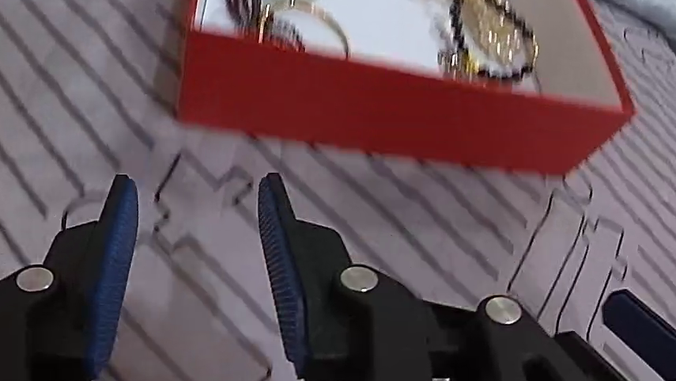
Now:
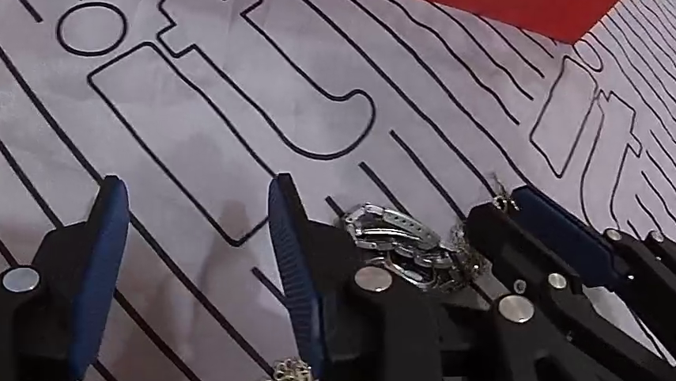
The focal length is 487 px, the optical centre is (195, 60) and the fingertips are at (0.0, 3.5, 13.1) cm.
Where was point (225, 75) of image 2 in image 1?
[215, 268]
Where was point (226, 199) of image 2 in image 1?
[214, 372]
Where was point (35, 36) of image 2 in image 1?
[43, 232]
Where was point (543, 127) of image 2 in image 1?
[522, 275]
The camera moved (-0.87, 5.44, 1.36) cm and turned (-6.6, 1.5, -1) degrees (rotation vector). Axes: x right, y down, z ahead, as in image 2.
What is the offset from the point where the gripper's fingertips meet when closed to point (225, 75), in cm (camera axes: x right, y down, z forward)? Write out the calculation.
Same point in image 1: (215, 268)
Lens distortion: too large to triangulate
Estimated depth ≈ 17.6 cm
Right of the camera = (x - centre x) · depth / focal length = (225 - 195) · 17.6 / 487 = 1.1 cm
Down from the camera = (y - centre y) · depth / focal length = (75 - 60) · 17.6 / 487 = 0.5 cm
Offset = (right, down, depth) - fingertips = (1.1, 0.5, 17.6) - (0.0, 3.5, 13.1) = (1.1, -3.0, 4.5) cm
Would the fingertips close on that exact spot? no
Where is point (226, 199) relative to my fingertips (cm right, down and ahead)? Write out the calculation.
Same point in image 1: (214, 372)
Lens distortion: too large to triangulate
Estimated depth ≈ 15.2 cm
Right of the camera ≈ 1.0 cm
Down from the camera ≈ 4.5 cm
Offset = (right, down, depth) - fingertips = (1.0, 4.5, 15.2) - (0.0, 3.5, 13.1) = (1.0, 1.0, 2.1) cm
Would the fingertips close on that exact spot? no
